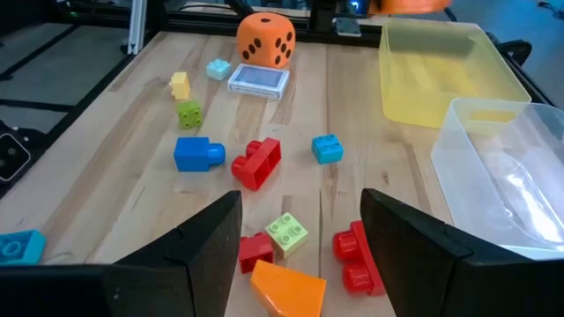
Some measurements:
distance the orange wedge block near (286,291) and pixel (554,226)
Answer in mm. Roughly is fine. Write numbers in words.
three hundred twenty-two millimetres
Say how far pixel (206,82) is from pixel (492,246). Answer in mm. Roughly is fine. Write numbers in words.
four hundred ninety-eight millimetres
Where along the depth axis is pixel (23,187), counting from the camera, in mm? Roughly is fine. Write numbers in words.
three hundred thirty-four millimetres
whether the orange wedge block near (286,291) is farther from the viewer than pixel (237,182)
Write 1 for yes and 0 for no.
0
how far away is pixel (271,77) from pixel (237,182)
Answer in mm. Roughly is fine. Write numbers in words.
two hundred twenty-two millimetres
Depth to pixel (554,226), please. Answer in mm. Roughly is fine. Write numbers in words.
three hundred twenty-three millimetres
